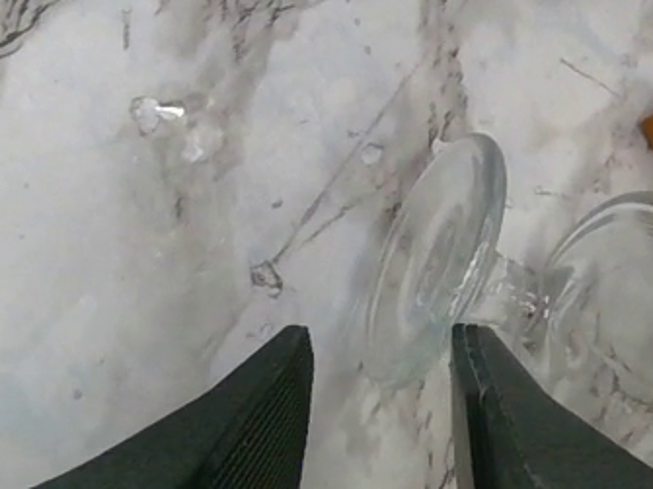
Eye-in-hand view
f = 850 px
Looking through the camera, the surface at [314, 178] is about 20.6 cm away.
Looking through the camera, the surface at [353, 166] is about 21.0 cm away.
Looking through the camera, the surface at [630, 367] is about 17.0 cm away.
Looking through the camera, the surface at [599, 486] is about 7.6 cm away.
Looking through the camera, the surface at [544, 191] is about 22.5 cm away.
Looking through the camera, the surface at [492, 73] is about 22.6 cm away.
